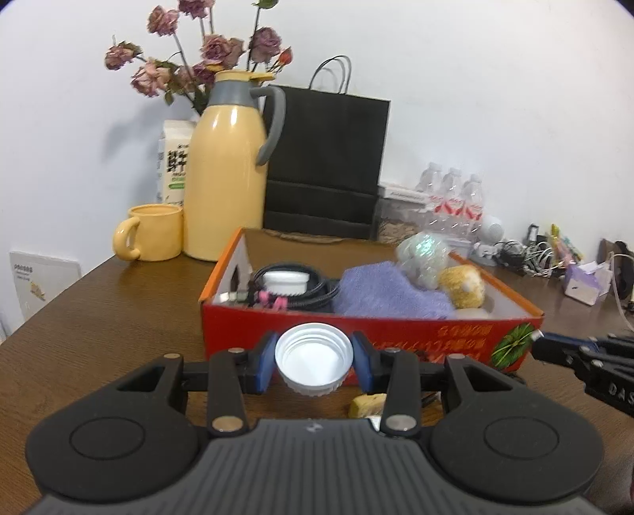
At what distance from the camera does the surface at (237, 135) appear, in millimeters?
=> Roughly 407 millimeters
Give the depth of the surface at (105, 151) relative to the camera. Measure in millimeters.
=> Roughly 607 millimeters
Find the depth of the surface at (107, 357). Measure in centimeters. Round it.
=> Roughly 21 centimeters
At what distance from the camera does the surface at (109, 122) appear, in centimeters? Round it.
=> Roughly 58 centimeters
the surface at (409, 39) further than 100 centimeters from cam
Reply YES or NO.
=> NO
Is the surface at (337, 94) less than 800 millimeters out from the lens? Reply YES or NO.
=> YES
